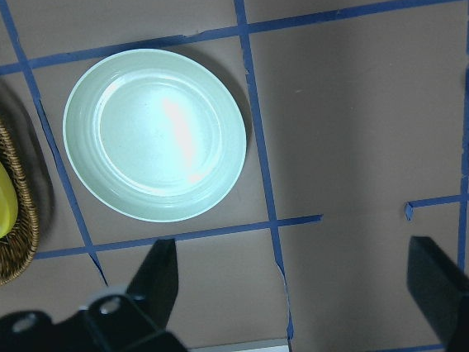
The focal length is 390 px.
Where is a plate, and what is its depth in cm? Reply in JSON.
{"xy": [155, 139], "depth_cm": 43.7}
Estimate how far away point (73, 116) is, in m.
0.41
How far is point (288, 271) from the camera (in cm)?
51.3
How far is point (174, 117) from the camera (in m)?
0.43
